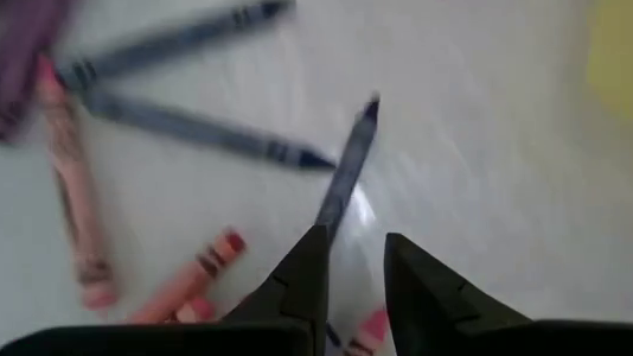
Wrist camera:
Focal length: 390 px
Please report how much more distance separates the camera from point (161, 19) than from point (313, 268). Give it in centimeters. Reply in plain English. Answer: Looks like 6.9cm.
Find the depth of point (39, 293). Give it in centimeters. Reply in plain English. Answer: Looks like 11.8cm.
How far does the camera sit from point (541, 190), in centimeters? Reply in plain English. Answer: The depth is 12.8cm.
